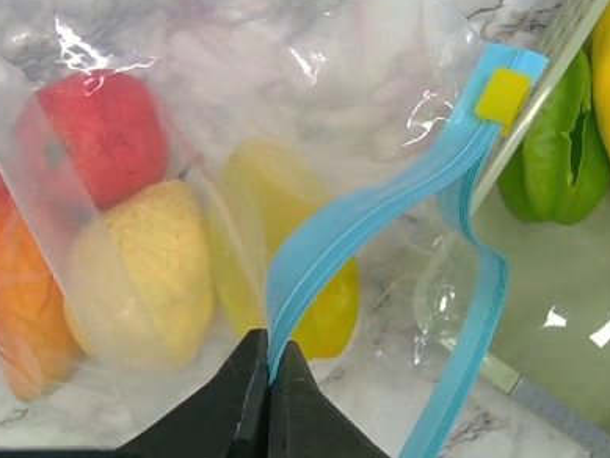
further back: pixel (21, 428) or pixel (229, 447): pixel (21, 428)
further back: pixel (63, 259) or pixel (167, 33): pixel (167, 33)
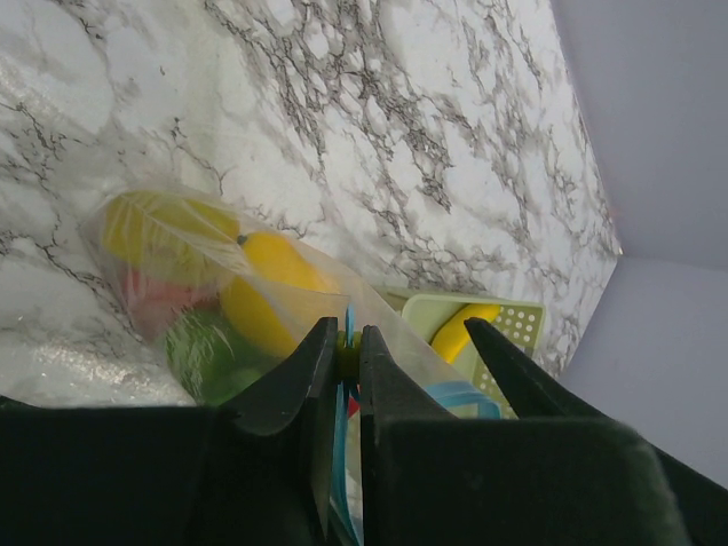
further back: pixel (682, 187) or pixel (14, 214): pixel (682, 187)
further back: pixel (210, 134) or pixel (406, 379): pixel (210, 134)
